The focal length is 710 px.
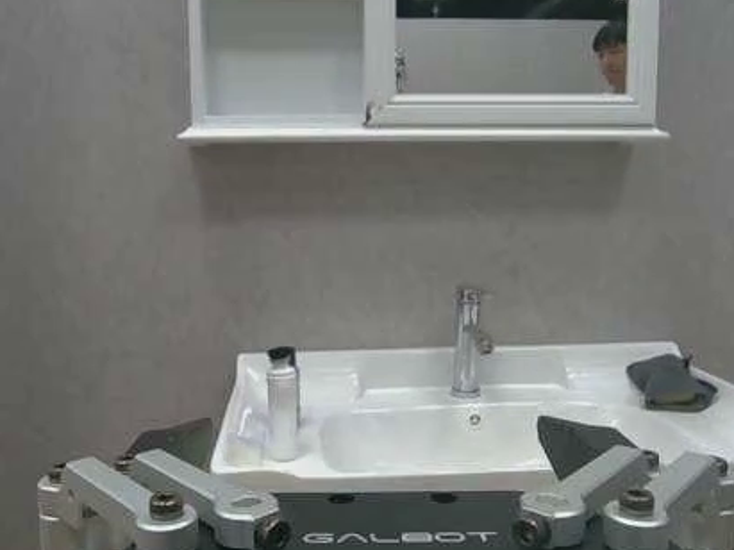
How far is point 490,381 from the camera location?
3.636 feet

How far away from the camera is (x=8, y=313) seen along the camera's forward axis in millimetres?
1014

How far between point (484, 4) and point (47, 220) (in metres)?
0.712

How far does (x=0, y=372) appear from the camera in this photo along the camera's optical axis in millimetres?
1026

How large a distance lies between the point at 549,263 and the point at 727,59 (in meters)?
0.419

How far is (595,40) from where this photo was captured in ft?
3.377

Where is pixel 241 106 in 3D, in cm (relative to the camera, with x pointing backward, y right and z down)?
(-103.4, -18.7, -25.2)

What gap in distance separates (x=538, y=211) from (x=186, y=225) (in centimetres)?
54.9

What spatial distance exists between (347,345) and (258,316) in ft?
0.486

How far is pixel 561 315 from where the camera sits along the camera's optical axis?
1142 mm

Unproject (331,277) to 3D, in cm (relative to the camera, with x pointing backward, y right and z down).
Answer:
(-110.1, -5.7, 0.4)

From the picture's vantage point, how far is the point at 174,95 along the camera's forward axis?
3.321 ft

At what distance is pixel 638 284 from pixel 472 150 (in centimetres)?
34.8

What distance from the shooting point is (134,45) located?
39.22 inches

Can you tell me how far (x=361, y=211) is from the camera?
1.092 m

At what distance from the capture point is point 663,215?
113.0 centimetres

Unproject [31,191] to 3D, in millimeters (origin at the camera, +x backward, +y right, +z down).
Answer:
(-1002, -491, -122)

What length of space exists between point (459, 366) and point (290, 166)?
39.8 cm
